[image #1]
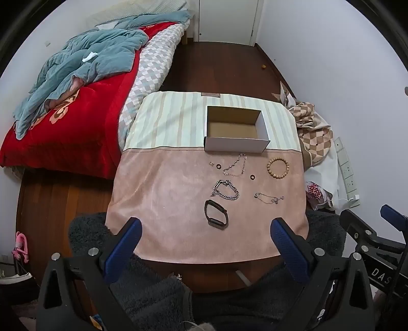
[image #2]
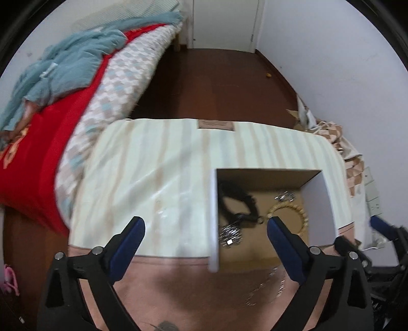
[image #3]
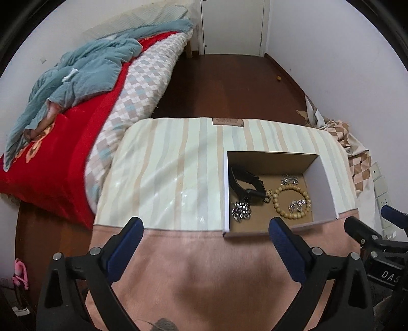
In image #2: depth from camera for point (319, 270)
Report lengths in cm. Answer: 4.9
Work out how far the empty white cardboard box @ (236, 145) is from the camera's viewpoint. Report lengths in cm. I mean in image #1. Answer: 42.7
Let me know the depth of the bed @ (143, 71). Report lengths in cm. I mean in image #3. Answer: 51.2
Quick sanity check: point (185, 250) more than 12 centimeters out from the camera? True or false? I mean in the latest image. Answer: true
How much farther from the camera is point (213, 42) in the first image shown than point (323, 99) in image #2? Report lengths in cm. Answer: 96.3
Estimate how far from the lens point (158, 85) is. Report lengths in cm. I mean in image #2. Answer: 111.6
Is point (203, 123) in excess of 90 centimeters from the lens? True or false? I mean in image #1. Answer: false
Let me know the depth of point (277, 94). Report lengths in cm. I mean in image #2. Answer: 115.4
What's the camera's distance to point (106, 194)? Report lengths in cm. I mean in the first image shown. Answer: 83.2
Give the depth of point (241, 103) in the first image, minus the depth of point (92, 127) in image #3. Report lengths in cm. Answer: 23.0
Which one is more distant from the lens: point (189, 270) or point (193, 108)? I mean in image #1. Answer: point (189, 270)
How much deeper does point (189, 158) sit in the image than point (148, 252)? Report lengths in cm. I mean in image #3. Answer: 8.4
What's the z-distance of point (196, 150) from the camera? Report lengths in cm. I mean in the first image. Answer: 45.5
